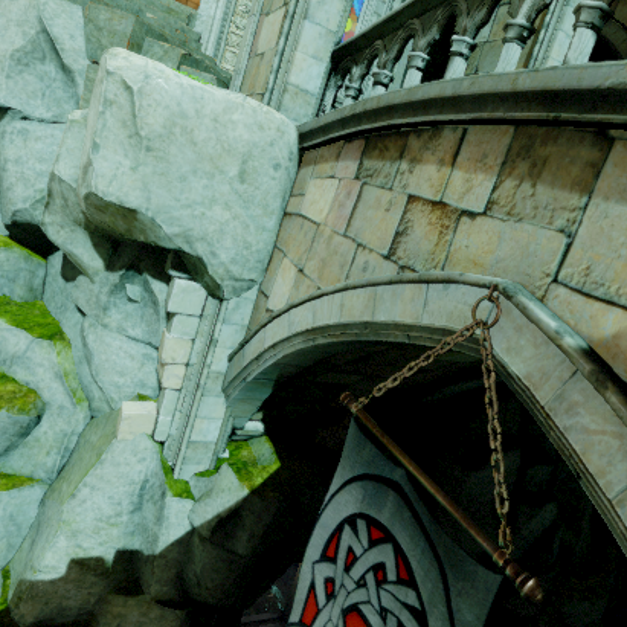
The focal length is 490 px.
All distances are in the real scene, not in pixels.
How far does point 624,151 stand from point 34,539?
31.4 feet

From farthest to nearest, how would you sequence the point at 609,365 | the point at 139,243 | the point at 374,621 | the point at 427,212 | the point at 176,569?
the point at 176,569 → the point at 139,243 → the point at 427,212 → the point at 374,621 → the point at 609,365

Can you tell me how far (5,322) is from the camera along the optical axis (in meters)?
8.79

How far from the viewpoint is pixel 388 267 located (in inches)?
173

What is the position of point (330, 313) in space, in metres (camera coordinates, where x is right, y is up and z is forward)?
(0.19, 0.01, 4.99)

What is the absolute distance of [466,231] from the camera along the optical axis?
354cm

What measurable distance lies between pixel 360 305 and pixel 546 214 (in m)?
1.96

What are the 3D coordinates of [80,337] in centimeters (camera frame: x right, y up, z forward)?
(-391, -38, 876)

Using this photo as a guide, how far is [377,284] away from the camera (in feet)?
13.8

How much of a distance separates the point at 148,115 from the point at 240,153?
111 cm

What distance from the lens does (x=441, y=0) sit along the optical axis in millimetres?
4570

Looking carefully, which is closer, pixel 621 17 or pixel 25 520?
pixel 25 520

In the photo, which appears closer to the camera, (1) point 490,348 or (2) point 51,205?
(1) point 490,348

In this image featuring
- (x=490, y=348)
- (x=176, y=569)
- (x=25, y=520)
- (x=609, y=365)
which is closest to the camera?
(x=609, y=365)

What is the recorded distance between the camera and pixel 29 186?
27.4 ft

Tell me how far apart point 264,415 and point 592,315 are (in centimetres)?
677

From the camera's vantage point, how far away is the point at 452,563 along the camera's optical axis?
2.90 metres

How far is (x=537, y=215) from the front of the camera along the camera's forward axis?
2.96 metres

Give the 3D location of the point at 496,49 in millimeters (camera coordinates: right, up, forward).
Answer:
(3512, 5062, 8744)

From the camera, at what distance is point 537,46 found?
7765mm

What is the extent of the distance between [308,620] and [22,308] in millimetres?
7656

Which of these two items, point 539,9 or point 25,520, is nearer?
point 539,9

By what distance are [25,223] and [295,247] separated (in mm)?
5253
